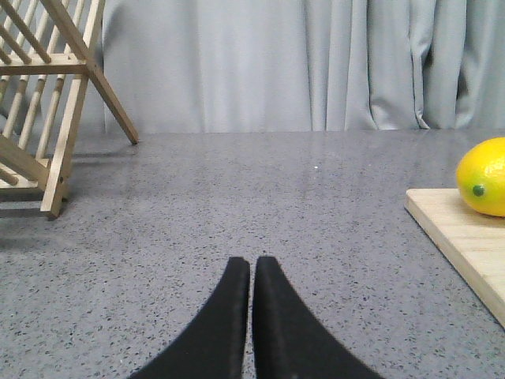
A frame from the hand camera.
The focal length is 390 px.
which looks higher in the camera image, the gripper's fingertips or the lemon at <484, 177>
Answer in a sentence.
The lemon at <484, 177> is higher in the camera image.
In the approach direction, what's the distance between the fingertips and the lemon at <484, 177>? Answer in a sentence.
Measured along the approach axis, the fingertips are short of the lemon at <484, 177> by 18.3 centimeters.
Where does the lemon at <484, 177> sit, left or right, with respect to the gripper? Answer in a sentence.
The lemon at <484, 177> lies to the gripper's right.
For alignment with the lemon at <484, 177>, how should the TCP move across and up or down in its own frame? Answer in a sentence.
To center the lemon at <484, 177> on the tool axis, the gripper moves 18.1 centimeters right and 3.7 centimeters down.
